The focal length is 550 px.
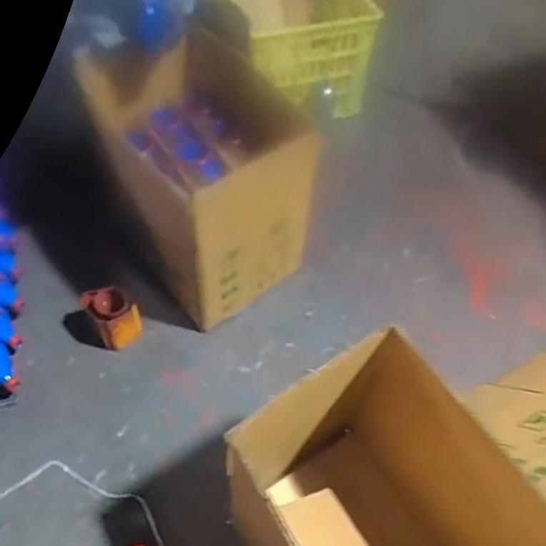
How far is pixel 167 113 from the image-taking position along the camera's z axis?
1.06 metres

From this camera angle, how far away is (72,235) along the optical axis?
112.1cm

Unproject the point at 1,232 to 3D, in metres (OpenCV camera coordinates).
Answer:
(-0.545, -0.081, 1.101)

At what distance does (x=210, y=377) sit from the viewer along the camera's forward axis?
1086 millimetres

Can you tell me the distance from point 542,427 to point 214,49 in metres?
0.88

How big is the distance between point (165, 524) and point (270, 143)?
29.82 inches

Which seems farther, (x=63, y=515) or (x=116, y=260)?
(x=116, y=260)

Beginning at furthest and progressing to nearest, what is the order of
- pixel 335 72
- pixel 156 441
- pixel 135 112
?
pixel 335 72 → pixel 135 112 → pixel 156 441

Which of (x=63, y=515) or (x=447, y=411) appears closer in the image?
(x=447, y=411)

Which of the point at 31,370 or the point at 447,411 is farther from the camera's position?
the point at 31,370

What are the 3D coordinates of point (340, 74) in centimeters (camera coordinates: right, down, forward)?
(17.7, -52.1, 143.7)

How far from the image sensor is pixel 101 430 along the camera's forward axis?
1006mm

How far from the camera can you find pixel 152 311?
1131mm

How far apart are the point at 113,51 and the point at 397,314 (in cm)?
79.3

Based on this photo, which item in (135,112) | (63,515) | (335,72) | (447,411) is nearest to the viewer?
(447,411)

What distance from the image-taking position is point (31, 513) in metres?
0.92

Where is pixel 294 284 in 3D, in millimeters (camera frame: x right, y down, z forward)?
(47, 24, 1176)

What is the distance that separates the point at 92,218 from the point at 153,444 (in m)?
0.48

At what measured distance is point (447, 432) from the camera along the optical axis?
69.3 cm

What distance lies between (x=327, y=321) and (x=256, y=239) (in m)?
0.23

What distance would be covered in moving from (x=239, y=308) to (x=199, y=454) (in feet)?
1.06

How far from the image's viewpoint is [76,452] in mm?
984

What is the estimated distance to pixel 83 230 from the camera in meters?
1.13
